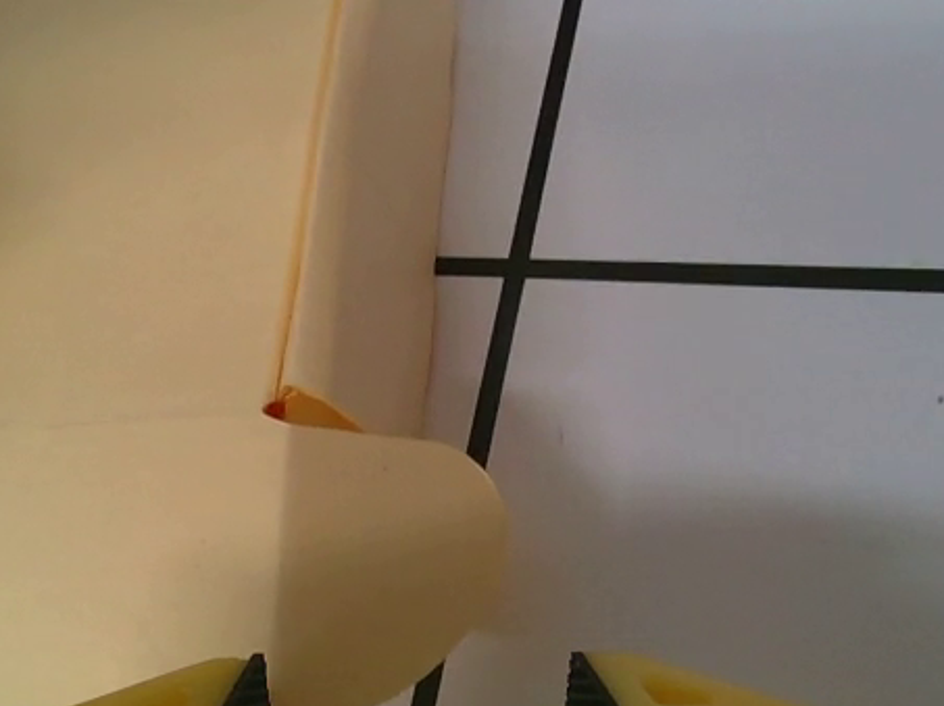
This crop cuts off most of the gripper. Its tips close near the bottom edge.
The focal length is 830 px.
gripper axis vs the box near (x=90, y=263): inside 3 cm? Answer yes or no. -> no
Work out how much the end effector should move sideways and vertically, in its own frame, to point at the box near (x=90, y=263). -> 5.2 cm left; 3.3 cm up
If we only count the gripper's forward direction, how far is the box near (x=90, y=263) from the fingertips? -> around 5.9 cm
